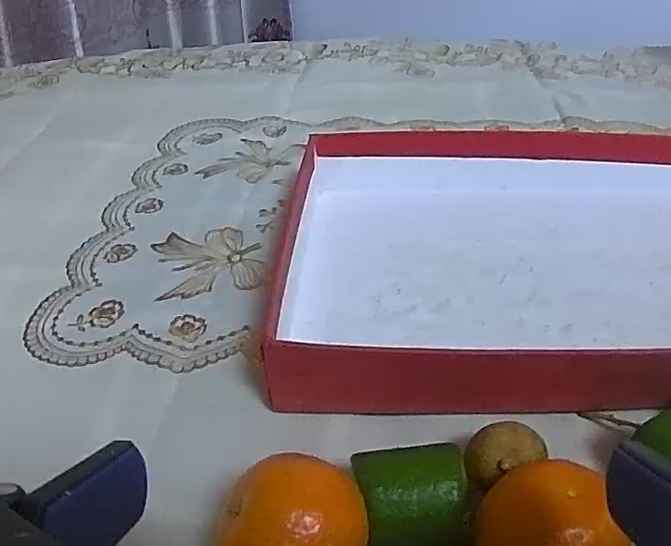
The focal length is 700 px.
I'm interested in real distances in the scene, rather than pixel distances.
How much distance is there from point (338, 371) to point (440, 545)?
7.1cm

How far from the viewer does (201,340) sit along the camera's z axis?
29.5 centimetres

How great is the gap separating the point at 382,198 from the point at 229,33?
1.065 meters

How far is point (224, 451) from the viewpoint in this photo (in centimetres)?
24.0

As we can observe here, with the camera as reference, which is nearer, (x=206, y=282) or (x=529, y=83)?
(x=206, y=282)

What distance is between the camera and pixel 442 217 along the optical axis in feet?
1.208

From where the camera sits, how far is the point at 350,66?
0.605 metres

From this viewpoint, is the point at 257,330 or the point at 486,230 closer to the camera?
the point at 257,330

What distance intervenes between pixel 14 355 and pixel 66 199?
0.506 ft

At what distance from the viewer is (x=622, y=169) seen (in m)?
0.384

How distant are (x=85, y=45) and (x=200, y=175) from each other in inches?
27.64

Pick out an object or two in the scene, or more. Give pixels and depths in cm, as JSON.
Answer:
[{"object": "shallow red cardboard tray", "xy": [586, 383], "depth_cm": 23.5}]

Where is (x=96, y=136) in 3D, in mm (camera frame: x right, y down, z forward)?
(-184, -104, 507)

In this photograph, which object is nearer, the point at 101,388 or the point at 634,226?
the point at 101,388

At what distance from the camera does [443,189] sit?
1.291 ft

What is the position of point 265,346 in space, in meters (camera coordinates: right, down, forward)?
(-0.024, 0.025, 0.237)

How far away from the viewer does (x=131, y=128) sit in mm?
515

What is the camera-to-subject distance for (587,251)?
1.102 feet
